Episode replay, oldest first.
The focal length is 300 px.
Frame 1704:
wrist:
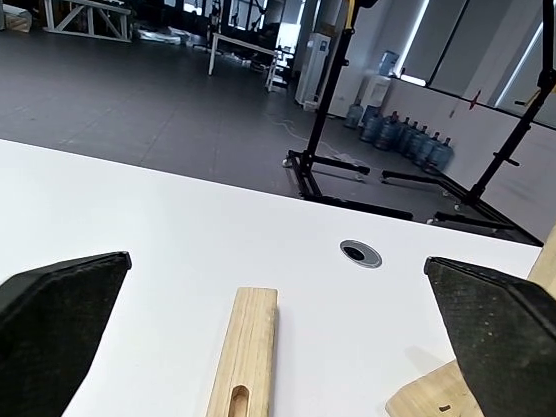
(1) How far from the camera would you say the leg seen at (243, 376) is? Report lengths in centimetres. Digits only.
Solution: 17.9
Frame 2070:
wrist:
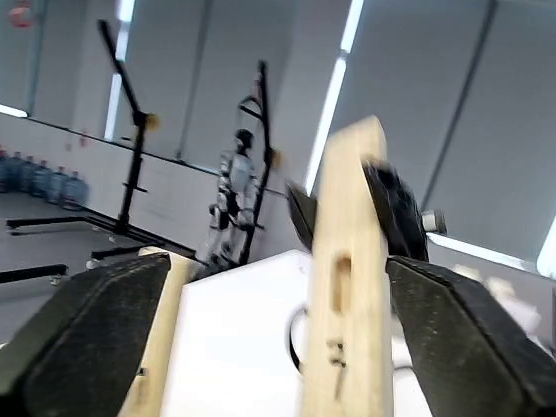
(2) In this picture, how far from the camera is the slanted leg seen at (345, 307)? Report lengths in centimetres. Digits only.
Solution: 15.8
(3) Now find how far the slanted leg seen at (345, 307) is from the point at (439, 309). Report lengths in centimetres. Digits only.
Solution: 9.6
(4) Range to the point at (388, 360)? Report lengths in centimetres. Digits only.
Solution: 14.0
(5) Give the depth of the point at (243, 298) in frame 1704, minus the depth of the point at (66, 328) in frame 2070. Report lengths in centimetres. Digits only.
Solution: 18.1
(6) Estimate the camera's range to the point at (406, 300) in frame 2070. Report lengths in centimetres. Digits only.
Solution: 8.0
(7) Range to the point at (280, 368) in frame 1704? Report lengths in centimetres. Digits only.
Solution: 22.0
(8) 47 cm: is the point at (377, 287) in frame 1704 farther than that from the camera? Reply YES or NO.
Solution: NO
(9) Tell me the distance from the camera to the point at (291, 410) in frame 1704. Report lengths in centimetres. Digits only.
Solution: 19.4
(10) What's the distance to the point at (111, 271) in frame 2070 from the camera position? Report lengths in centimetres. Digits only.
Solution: 7.1
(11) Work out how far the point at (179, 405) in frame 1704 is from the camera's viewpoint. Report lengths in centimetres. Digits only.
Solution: 18.2
